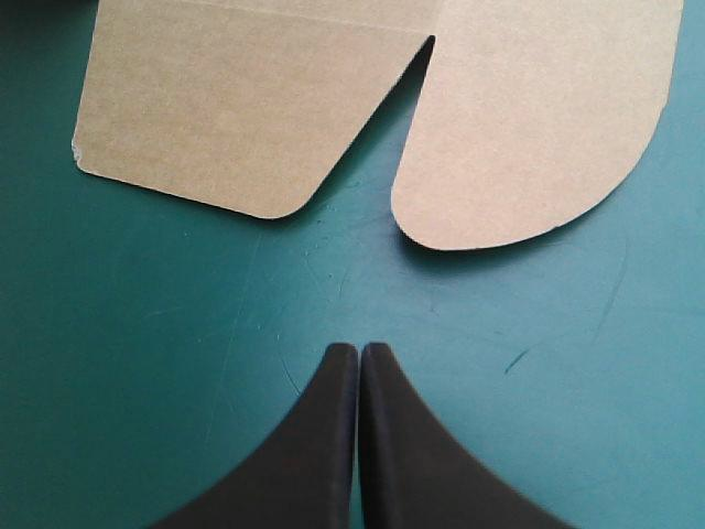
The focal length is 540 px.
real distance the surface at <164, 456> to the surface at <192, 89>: 160 millimeters
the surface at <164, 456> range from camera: 204 millimeters
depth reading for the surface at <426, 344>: 202 millimeters
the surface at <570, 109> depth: 216 millimeters
